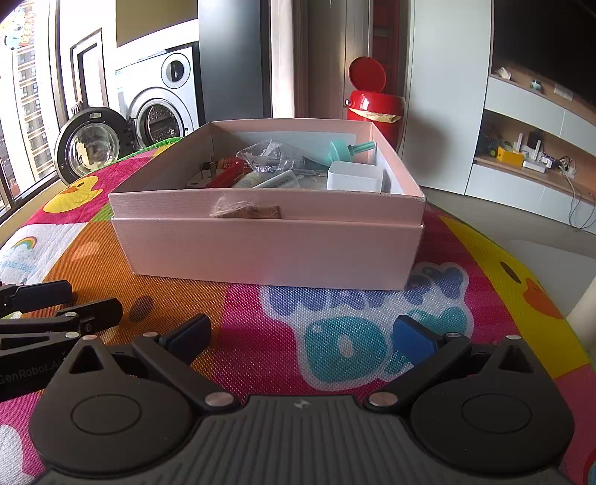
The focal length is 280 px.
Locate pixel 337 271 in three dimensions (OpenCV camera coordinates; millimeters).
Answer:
(21, 12, 164)

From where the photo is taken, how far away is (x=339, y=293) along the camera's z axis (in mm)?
173

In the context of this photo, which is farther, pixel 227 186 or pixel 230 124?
pixel 230 124

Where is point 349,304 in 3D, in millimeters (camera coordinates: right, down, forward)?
(29, 32, 165)

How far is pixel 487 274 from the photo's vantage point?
18.4cm

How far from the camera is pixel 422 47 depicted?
1041 mm

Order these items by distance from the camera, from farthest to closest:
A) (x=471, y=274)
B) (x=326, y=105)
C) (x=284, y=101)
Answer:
(x=326, y=105) > (x=284, y=101) > (x=471, y=274)

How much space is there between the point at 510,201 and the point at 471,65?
2.823ft

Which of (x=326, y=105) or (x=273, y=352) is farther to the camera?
(x=326, y=105)

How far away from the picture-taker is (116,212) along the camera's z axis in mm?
151

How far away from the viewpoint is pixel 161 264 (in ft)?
0.566

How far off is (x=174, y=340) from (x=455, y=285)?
0.575ft

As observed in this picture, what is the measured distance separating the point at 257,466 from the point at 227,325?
12.3cm

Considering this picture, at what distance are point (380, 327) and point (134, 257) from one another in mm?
169

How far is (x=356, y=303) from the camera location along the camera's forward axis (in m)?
0.166

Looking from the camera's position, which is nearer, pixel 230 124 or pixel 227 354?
pixel 227 354

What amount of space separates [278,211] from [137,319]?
11.4cm

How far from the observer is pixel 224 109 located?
110.5 centimetres

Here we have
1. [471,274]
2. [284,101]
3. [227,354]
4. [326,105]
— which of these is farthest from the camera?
[326,105]

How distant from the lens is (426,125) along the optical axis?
129.3 cm

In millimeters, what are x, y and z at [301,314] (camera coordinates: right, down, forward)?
(0, 37, 160)

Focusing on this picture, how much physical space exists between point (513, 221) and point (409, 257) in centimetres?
164.3

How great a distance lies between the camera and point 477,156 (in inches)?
52.10
